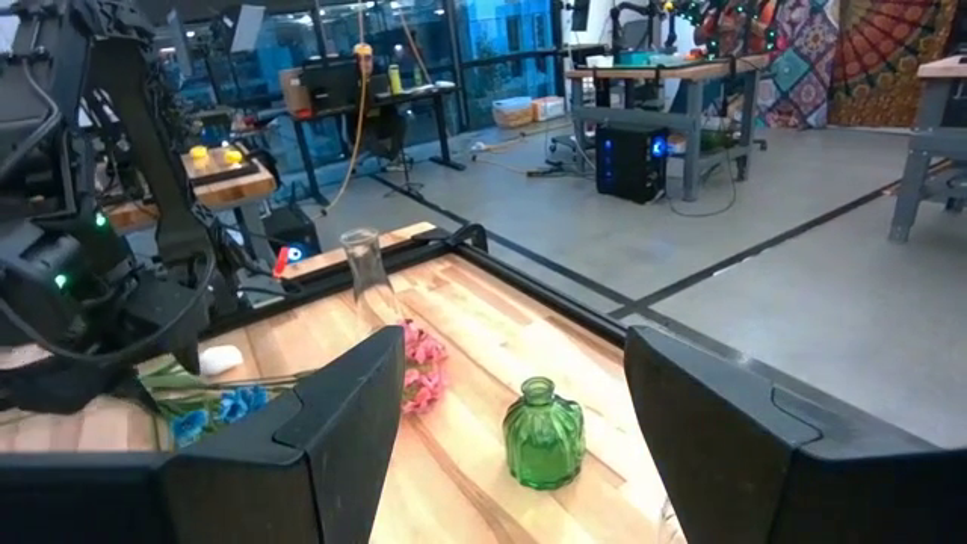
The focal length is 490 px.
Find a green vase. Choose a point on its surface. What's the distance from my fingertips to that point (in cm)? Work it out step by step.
Where the fingertips would meet: pixel (528, 351), depth ≈ 10.9 cm
Green vase: pixel (546, 417), depth ≈ 37.5 cm
Ahead = object depth - fingertip depth = 37.5 - 10.9 = 26.6 cm
Right of the fingertips ≈ 3.9 cm
Down from the fingertips ≈ 9.7 cm
Straight-line distance = sqrt(ahead^2 + right^2 + down^2) = sqrt(26.6^2 + 3.9^2 + 9.7^2) = 28.6 cm
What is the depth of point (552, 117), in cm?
520.2
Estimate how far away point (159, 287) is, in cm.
42.8
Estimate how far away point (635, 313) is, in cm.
215.0
